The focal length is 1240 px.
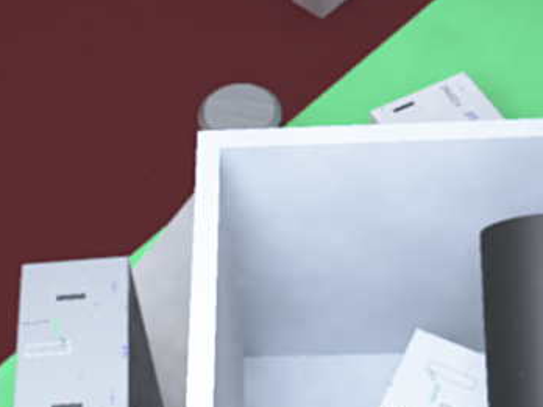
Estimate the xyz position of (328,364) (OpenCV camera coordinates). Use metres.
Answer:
(0.038, 0.107, 0.825)

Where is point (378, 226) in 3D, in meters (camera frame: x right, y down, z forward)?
(0.061, 0.014, 0.716)

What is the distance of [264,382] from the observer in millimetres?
818

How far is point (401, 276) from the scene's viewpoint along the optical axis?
756 millimetres

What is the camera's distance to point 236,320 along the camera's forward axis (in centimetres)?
75.8

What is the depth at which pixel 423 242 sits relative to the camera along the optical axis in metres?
0.728

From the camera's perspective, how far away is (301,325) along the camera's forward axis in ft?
2.622

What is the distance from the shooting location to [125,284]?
620 millimetres

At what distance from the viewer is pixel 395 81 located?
38.68 inches

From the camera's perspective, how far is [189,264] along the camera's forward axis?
0.883 m

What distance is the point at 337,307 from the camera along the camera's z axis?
0.783 meters

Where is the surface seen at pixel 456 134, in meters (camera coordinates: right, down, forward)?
(0.096, -0.036, 0.657)
